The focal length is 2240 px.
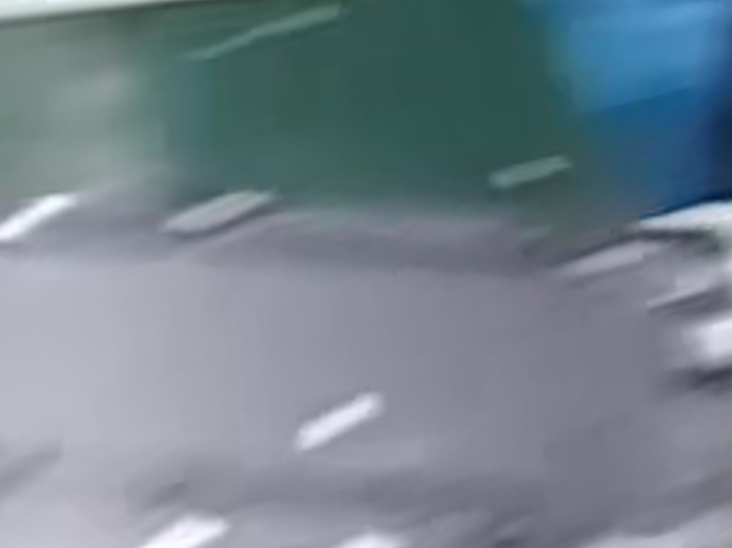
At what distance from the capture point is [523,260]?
0.520m

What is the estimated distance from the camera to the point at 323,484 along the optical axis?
1.472 ft

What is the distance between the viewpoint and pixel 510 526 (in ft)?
1.445

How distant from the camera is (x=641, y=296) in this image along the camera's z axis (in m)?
0.502

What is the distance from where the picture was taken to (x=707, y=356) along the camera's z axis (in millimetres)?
480

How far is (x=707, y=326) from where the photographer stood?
1.606 feet
